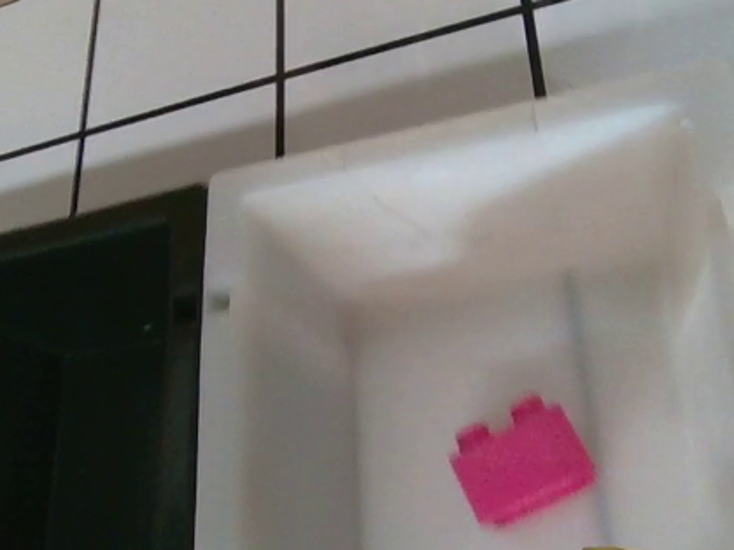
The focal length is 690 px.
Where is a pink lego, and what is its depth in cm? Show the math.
Position in the image: (515, 472)
Endpoints: (463, 488), (575, 432)
Size in pixels = √((575 − 463)² + (488 − 432)²) = 125 px
Physical size ≈ 3.1 cm
Distance = focal length × physical size / size in pixels = 690 × 3.1 / 125 = 17.1 cm
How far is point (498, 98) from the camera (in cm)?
24.5
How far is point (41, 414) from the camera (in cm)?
25.6
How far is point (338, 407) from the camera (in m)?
0.210
